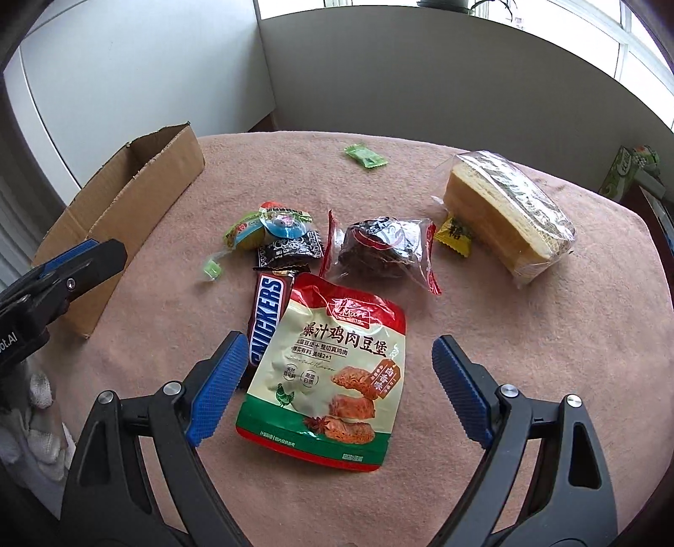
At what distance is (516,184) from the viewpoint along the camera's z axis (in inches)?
6.35

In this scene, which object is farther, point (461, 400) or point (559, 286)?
point (559, 286)

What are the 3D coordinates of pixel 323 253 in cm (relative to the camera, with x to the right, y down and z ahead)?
(-1.1, -0.9, 18.5)

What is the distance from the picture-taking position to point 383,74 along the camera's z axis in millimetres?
542

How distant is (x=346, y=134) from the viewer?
0.288 m

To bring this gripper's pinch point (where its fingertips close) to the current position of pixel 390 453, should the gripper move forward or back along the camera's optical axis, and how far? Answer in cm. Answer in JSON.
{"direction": "back", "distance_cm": 2.2}

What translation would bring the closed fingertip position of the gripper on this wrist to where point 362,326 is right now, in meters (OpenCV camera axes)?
(0.011, -0.004, 0.005)

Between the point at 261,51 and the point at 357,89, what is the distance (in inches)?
12.50

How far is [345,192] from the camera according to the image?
223 mm

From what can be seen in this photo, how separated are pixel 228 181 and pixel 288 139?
98 millimetres

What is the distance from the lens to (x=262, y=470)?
10.4cm

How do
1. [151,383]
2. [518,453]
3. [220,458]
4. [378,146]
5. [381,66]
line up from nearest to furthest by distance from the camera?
[518,453] < [220,458] < [151,383] < [378,146] < [381,66]

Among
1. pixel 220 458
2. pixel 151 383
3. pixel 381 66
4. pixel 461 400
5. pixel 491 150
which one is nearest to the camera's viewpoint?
pixel 461 400

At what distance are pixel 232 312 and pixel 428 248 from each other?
0.452ft

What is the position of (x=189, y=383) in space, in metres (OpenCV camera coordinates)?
(-0.051, 0.040, 0.072)

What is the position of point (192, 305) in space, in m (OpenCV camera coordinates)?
(-0.108, 0.029, 0.169)

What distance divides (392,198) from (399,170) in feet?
0.144

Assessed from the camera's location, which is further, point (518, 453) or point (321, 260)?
point (321, 260)

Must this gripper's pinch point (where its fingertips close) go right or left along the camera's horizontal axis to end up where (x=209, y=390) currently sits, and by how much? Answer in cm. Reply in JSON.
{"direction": "left", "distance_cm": 4.5}

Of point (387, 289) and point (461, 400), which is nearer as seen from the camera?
point (461, 400)

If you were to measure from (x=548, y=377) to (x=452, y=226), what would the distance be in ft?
0.431

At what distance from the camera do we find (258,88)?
605mm

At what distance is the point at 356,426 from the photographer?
4.32 inches

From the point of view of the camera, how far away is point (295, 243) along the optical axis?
0.186 metres

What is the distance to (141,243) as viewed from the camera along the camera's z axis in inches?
8.43

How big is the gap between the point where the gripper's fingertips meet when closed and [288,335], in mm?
28

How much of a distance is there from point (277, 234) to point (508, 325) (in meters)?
0.172
